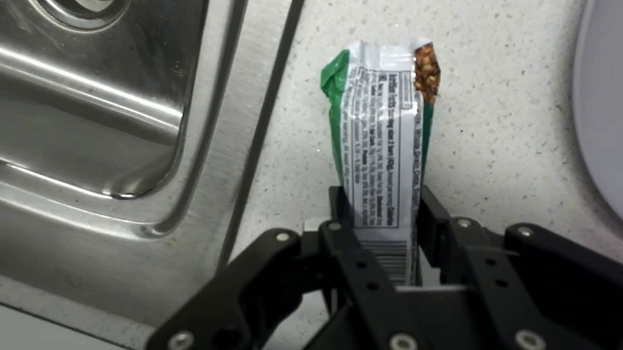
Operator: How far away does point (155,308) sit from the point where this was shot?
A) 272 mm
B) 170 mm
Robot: A)
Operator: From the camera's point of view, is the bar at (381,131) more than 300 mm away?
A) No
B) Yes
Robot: A)
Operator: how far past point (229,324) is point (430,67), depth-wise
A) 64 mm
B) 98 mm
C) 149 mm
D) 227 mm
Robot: A)
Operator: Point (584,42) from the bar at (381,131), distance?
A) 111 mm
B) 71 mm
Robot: A)
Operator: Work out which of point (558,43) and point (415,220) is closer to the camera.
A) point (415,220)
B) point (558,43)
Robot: A)
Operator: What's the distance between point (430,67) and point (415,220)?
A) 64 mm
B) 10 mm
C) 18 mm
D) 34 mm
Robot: A)
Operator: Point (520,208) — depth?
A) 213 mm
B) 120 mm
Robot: A)
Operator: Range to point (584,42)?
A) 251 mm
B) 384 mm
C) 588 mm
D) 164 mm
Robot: D)
